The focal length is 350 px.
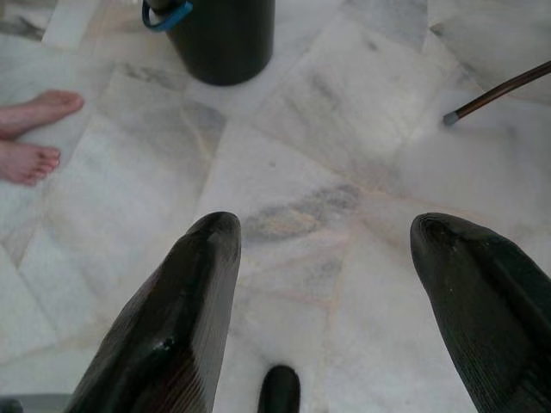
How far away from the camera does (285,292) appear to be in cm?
68.1

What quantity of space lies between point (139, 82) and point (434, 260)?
924 millimetres

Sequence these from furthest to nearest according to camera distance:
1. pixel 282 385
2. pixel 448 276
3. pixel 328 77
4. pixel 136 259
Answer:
1. pixel 328 77
2. pixel 136 259
3. pixel 282 385
4. pixel 448 276

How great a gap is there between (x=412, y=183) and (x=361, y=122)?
0.582 ft

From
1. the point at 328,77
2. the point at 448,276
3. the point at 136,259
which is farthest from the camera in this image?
the point at 328,77

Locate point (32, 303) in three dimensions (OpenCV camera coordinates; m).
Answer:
(-0.496, 0.196, 0.711)

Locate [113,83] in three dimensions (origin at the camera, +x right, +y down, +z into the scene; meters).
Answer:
(-0.407, -0.307, 0.868)

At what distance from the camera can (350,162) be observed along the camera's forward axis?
75.6 centimetres

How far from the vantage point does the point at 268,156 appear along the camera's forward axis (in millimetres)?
773

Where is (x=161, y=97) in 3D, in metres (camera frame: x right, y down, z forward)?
(-0.279, -0.266, 0.848)

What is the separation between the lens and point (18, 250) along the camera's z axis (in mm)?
747

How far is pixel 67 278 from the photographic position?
72.1 centimetres

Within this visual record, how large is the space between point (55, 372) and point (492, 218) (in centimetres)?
91.7

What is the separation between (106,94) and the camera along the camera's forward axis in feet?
2.82

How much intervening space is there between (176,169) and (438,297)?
29.60 inches

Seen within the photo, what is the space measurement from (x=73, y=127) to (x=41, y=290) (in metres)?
0.38

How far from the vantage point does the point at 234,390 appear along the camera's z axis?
2.087 ft

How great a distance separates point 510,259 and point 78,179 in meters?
0.88

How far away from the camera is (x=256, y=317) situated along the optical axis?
0.67 metres

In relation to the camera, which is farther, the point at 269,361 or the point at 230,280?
the point at 269,361

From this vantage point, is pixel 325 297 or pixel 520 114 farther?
pixel 520 114

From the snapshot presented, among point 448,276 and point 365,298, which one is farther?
point 365,298

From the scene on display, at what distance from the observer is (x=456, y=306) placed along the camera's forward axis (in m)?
0.08
